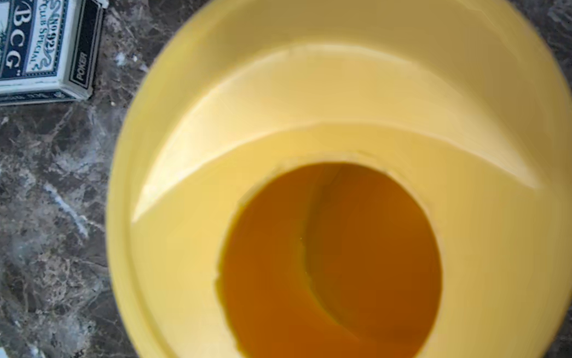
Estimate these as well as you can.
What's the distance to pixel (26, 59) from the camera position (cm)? 26.9 centimeters.
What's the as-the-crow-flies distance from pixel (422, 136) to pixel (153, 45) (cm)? 24.3 centimeters.
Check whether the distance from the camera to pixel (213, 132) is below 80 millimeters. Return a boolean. True
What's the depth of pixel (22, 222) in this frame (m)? 0.268 meters.
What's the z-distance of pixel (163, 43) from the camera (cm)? 25.8 centimeters.
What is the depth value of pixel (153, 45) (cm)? 26.0 centimeters.
